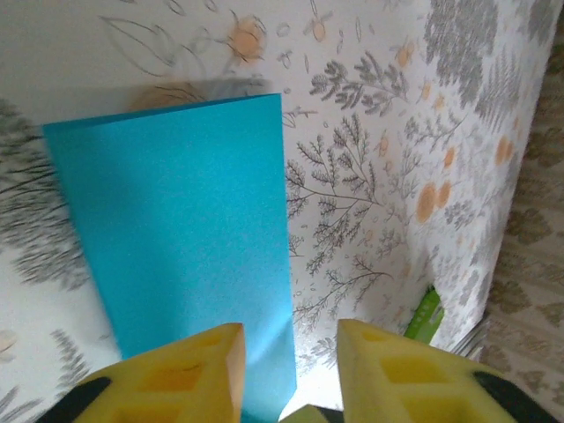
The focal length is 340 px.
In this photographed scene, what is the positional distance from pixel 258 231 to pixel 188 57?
82 millimetres

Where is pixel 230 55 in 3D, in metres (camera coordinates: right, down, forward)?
(-0.023, -0.067, 0.145)

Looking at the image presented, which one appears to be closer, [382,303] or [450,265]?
[382,303]

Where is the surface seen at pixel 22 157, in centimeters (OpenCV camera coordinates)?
(-8.1, -1.7, 10.4)

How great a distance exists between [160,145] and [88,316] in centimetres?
7.1

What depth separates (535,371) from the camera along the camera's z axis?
62.8cm

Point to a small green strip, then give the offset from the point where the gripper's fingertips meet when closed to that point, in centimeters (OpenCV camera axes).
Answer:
(425,313), offset (15.1, 7.6, 27.9)

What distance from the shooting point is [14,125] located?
3.99 inches

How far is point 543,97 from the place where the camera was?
569 millimetres

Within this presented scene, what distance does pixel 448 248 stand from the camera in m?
0.403

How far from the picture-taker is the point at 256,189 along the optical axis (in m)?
0.161

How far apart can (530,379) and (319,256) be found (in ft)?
2.181

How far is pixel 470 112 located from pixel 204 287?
1.078 ft

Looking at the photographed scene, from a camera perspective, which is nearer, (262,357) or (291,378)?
(262,357)

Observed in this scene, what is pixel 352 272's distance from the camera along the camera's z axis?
260 mm

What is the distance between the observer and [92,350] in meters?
0.134

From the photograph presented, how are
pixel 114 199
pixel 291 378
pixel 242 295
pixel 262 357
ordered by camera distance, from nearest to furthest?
pixel 114 199 < pixel 242 295 < pixel 262 357 < pixel 291 378

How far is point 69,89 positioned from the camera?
0.109m
